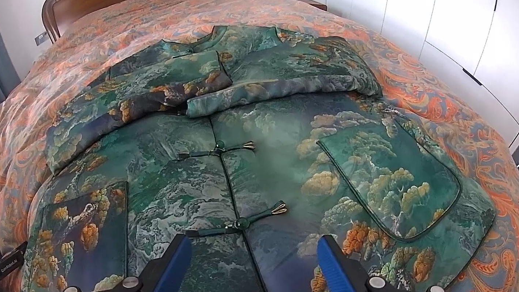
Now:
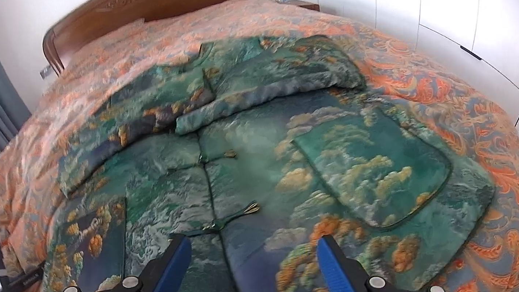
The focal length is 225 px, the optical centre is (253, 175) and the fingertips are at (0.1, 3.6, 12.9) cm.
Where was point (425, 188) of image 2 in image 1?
[440, 204]
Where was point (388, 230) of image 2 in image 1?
[410, 241]
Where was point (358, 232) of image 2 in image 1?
[384, 242]
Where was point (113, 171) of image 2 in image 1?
[111, 150]
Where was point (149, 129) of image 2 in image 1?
[156, 107]
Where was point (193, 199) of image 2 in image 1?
[211, 192]
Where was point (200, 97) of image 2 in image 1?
[216, 80]
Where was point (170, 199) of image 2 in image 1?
[183, 190]
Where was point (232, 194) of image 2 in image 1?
[256, 191]
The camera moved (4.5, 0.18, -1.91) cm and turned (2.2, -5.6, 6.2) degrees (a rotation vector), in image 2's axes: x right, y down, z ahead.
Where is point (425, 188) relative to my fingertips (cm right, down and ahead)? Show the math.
Match in image 1: (440, 204)
Lens distortion: too large to triangulate
Estimated depth ≈ 16.9 cm
Right of the camera ≈ 16.5 cm
Down from the camera ≈ 1.2 cm
From the fingertips = (right, down, depth) - fingertips = (16.5, 1.2, 16.9) - (0.1, 3.6, 12.9) = (16.4, -2.4, 4.0) cm
Between the fingers? no
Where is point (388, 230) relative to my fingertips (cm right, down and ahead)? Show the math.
Match in image 1: (410, 241)
Lens distortion: too large to triangulate
Estimated depth ≈ 15.6 cm
Right of the camera ≈ 11.1 cm
Down from the camera ≈ 4.5 cm
From the fingertips = (right, down, depth) - fingertips = (11.1, 4.5, 15.6) - (0.1, 3.6, 12.9) = (11.0, 0.9, 2.7) cm
Between the fingers? no
